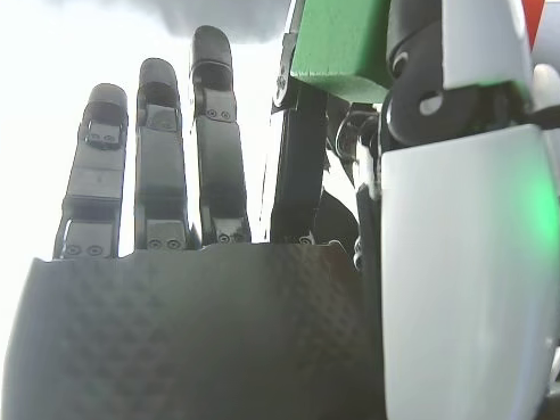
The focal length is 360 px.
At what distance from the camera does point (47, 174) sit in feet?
0.94

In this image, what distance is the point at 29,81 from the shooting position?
0.26 metres

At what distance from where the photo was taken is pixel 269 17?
1.071 feet

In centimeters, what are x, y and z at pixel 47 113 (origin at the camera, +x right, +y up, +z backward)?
(-17.2, 7.1, -27.0)

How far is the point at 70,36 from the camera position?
257mm

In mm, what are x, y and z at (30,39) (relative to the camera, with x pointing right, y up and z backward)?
(-168, 115, -245)

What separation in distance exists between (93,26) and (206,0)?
8.8cm

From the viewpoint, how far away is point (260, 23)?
1.067 ft

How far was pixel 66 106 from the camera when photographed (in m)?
0.28

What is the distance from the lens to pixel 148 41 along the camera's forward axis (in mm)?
285

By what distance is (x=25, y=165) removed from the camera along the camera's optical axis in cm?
27.8

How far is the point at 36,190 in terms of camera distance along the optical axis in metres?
0.29

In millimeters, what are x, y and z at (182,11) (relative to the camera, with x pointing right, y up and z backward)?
(-76, 155, -288)

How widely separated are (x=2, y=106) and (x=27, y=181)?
0.06 meters
